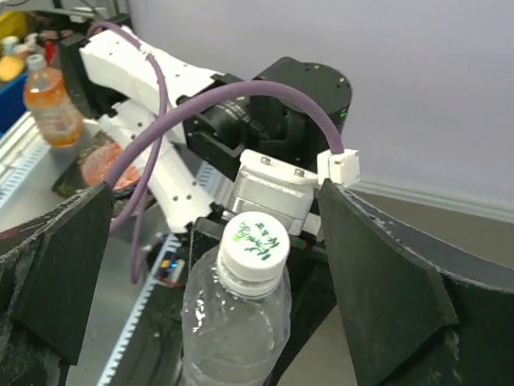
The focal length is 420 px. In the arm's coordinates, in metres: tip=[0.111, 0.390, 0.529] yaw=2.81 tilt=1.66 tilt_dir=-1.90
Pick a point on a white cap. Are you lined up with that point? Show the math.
White cap: pixel (253, 253)
Spot straight below the gripper: (219, 260)
Offset right in the picture: about 0.015 m
Offset up in the picture: about -0.002 m
Picture right, in the arm's axes = (cos(yaw), sin(yaw)) = (cos(2.81), sin(2.81)) = (-0.946, 0.326)
Picture up, in the arm's axes = (-sin(yaw), cos(yaw)) = (-0.326, -0.946)
Move = offset right * picture right + offset up * picture up = 0.015 * (-0.946, 0.326) + (-0.002) * (-0.326, -0.946) = (-0.014, 0.007) m
Target = tip + move = (0.111, 0.390) + (-0.014, 0.007) = (0.097, 0.397) m
Distance to move = sqrt((-0.014)^2 + 0.007^2) = 0.016 m
Lined up (within 0.02 m)? 0.016 < 0.02, so yes
